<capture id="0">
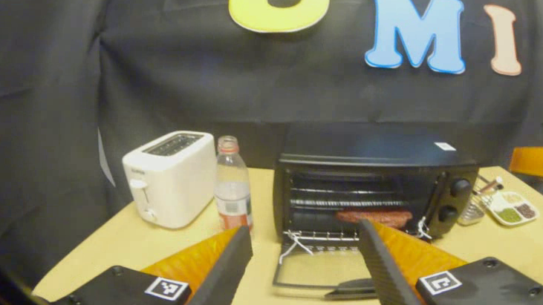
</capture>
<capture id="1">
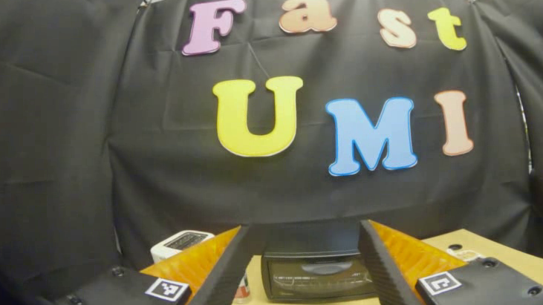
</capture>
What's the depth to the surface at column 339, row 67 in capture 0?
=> About 0.605 m
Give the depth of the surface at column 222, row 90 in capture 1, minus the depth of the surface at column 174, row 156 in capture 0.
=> 0.492 m
